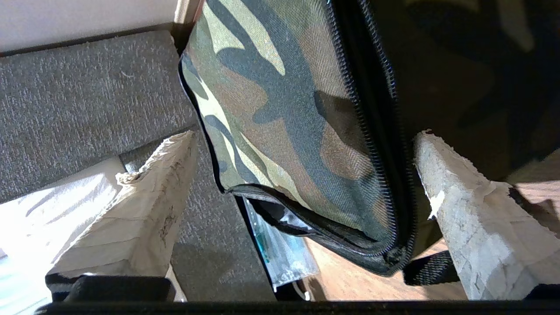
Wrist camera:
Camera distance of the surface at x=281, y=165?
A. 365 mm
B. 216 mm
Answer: B
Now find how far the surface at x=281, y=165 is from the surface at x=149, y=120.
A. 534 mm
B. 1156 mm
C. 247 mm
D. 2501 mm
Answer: A
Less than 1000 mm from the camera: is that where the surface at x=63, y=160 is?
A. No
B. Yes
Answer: B
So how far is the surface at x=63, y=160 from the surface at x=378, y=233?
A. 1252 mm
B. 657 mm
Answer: B
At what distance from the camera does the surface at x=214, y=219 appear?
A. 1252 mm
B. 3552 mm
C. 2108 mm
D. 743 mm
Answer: D
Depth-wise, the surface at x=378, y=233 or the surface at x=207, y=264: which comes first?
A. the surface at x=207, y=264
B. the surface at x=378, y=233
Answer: B
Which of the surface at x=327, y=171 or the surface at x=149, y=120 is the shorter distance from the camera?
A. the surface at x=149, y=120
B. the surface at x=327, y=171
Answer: B
